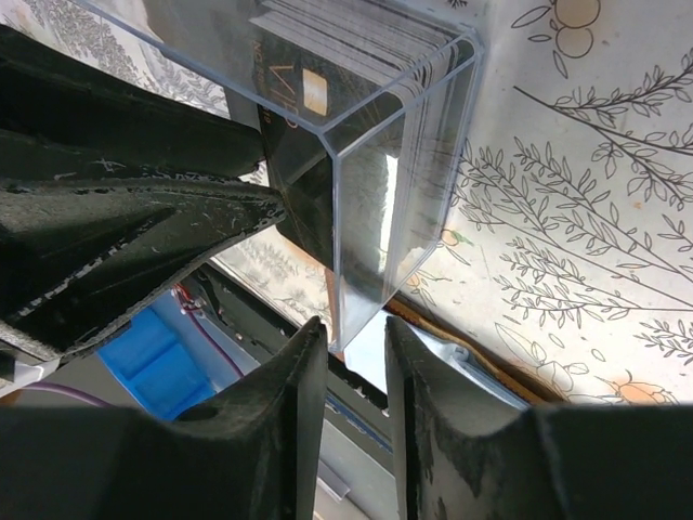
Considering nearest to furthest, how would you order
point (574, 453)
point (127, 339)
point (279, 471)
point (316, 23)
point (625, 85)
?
point (574, 453), point (279, 471), point (625, 85), point (316, 23), point (127, 339)

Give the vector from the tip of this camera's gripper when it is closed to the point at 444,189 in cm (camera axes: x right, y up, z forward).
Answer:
(3.1, 4.4, 1.2)

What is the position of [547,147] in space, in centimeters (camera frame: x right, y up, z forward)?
(5.7, 3.2, 13.1)

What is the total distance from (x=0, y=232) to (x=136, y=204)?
3.2cm

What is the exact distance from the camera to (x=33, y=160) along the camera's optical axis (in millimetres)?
103

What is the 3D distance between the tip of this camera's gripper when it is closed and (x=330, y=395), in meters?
0.30

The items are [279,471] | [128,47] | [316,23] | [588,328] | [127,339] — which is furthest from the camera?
[127,339]

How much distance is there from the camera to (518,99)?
0.423 feet

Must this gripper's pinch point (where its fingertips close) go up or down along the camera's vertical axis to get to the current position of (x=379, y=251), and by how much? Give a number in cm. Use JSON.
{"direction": "up", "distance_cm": 2.3}

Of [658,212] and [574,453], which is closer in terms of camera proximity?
[574,453]

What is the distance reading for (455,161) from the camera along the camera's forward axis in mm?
154

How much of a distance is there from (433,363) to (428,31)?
0.294 ft

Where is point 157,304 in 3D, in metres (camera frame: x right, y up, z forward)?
(-0.313, -0.075, 0.782)

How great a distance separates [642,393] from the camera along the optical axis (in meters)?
0.16

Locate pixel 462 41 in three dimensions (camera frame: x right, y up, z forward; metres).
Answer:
(0.031, 0.059, 0.125)

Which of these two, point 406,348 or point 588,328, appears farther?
point 588,328

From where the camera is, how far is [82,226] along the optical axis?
0.12m

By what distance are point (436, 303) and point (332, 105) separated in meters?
0.13

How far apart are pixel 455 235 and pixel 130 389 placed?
0.76 metres

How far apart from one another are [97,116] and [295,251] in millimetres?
163

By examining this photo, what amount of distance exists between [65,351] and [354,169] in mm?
100

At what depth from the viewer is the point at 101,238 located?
0.13 metres

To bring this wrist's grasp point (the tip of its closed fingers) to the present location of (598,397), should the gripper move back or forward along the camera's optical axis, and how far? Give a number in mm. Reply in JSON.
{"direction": "forward", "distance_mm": 32}

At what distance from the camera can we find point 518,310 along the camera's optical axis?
0.597ft

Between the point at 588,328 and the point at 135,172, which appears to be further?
the point at 588,328

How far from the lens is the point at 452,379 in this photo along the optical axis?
0.298 ft

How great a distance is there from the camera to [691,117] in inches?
4.04
